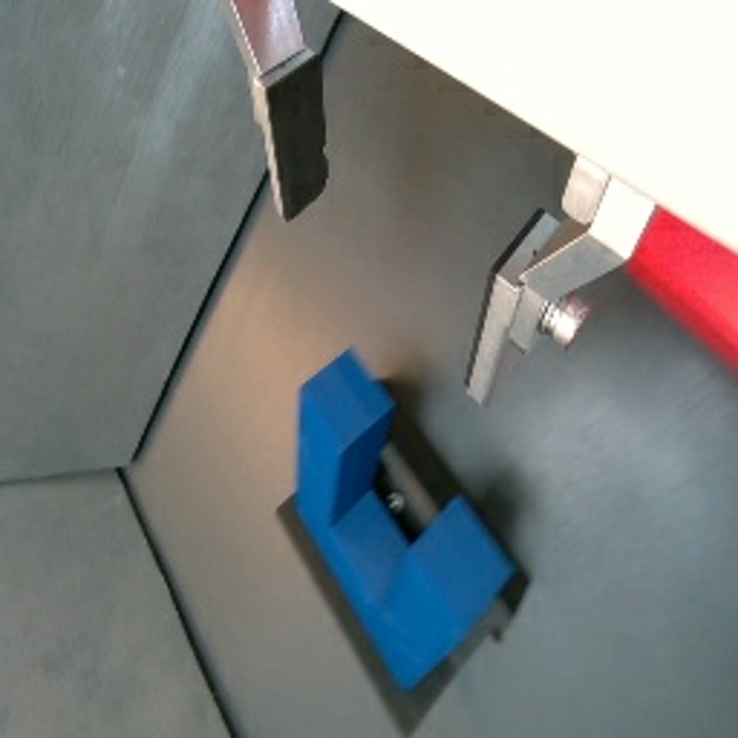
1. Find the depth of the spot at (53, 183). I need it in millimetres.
The photo places the spot at (53, 183) at a depth of 317 millimetres.
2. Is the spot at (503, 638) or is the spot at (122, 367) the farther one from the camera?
Depth comparison of the spot at (503, 638) and the spot at (122, 367): the farther is the spot at (122, 367).
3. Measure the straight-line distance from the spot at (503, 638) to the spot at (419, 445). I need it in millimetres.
In the real scene, the spot at (503, 638) and the spot at (419, 445) are separated by 90 millimetres, point to point.
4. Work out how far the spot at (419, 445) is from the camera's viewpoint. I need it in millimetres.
The photo places the spot at (419, 445) at a depth of 252 millimetres.
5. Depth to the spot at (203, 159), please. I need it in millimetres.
The camera sees the spot at (203, 159) at a depth of 319 millimetres.
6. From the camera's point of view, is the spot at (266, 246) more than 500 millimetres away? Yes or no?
no
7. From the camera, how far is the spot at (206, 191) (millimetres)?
In this image, the depth of the spot at (206, 191) is roughly 326 millimetres.
